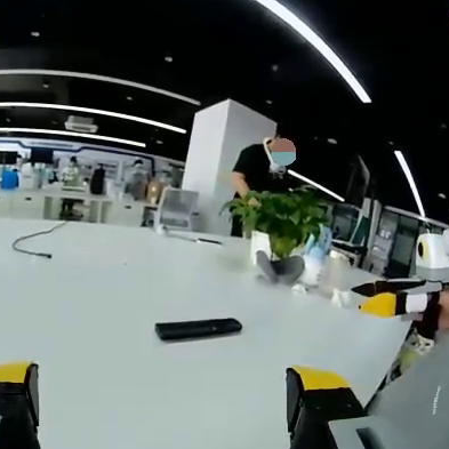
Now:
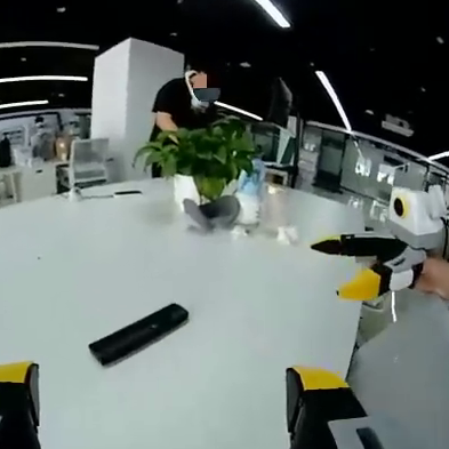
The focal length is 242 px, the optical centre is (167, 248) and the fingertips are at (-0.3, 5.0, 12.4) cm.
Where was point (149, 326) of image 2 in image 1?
[209, 326]
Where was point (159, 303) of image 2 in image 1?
[220, 315]
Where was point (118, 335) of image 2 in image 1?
[181, 324]
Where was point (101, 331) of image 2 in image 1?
[166, 319]
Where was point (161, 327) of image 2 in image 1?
[218, 329]
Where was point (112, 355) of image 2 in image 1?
[173, 336]
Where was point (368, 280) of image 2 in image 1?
[386, 299]
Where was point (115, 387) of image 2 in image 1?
[168, 363]
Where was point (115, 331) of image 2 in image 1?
[180, 322]
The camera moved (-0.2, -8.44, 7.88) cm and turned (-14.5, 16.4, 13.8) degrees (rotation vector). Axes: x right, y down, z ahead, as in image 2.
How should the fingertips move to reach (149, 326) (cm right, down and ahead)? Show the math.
Match in image 1: (209, 326)
Lens distortion: small
Corrected for the turn = (209, 326) rotated by (14.5, -16.4, -13.8) degrees = (148, 258)
Parallax in y = 258 − 326 = -68 px
Pixels from centre = 258 − 248 = 10 px
Depth = (focal length × move down − pixels from centre × move ahead) / parallax = (242 × (-8.44) − 10 × 7.88) / (-68) = (-2042.48 − 78.8) / (-68) = -2121.28 / (-68) = 31.2 cm
Right of the camera ≈ -2.4 cm
Down from the camera ≈ 10.4 cm
From the fingertips = (right, down, depth) − fingertips = (-2.4, 10.4, 31.2) − (-0.3, 5.0, 12.4) = (-2.1, 5.4, 18.8) cm
Would closing now pinch that exact spot? no
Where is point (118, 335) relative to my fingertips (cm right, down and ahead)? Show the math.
Match in image 1: (181, 324)
Lens distortion: small
Corrected for the turn = (181, 324) rotated by (14.5, -16.4, -13.8) degrees = (122, 264)
Parallax in y = 264 − 335 = -71 px
Pixels from centre = 264 − 248 = 16 px
Depth = (focal length × move down − pixels from centre × move ahead) / parallax = (242 × (-8.44) − 16 × 7.88) / (-71) = (-2042.48 − 126.08) / (-71) = -2168.56 / (-71) = 30.5 cm
Right of the camera ≈ -6.6 cm
Down from the camera ≈ 11.6 cm
From the fingertips = (right, down, depth) − fingertips = (-6.6, 11.6, 30.5) − (-0.3, 5.0, 12.4) = (-6.3, 6.6, 18.1) cm
Would closing now pinch that exact spot? no
